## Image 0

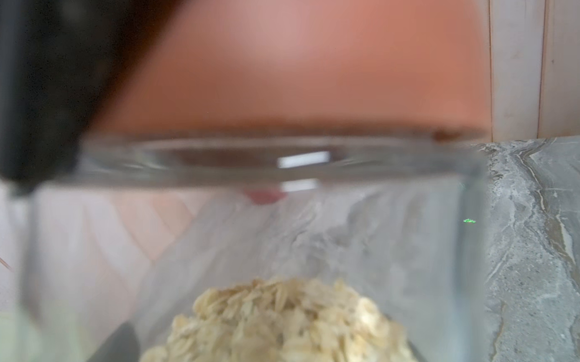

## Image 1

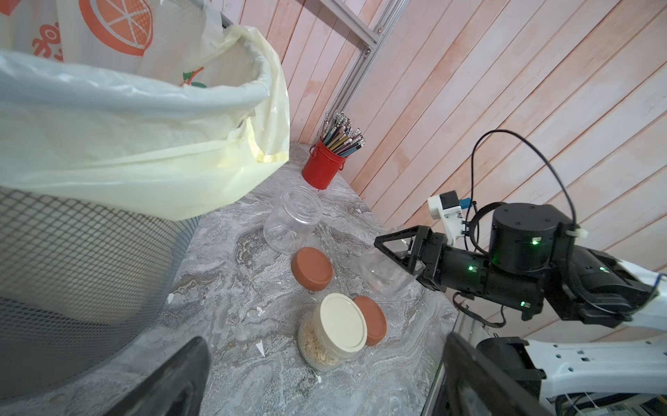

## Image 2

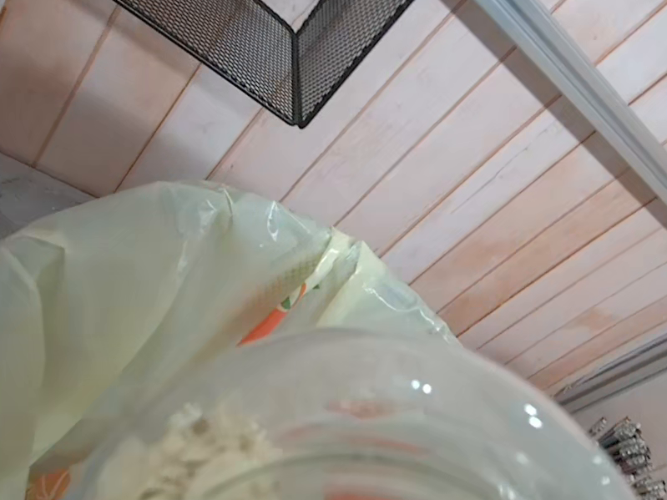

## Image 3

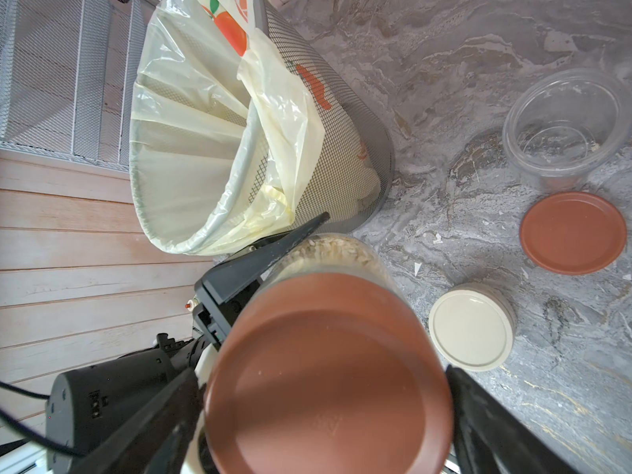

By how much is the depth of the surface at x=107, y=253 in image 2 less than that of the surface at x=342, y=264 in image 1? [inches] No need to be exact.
13 inches
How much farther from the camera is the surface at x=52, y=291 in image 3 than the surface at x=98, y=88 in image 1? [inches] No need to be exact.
20 inches
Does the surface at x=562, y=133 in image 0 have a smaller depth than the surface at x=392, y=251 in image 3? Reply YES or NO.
NO
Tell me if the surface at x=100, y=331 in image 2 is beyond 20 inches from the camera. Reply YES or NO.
NO
